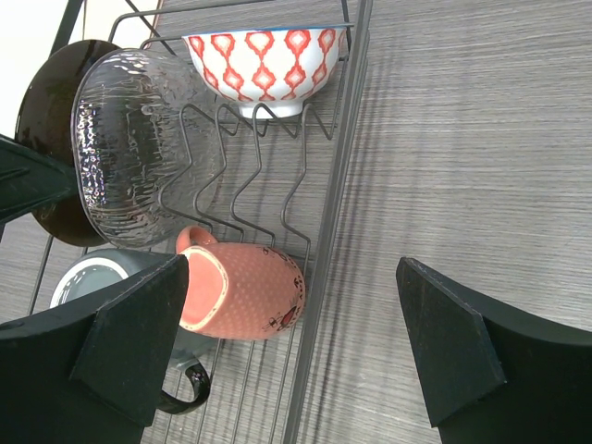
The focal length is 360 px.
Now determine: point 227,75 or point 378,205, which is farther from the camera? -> Point 378,205
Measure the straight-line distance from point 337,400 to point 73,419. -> Around 22.6 centimeters
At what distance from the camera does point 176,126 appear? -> Around 25.7 centimeters
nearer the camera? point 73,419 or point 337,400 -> Point 73,419
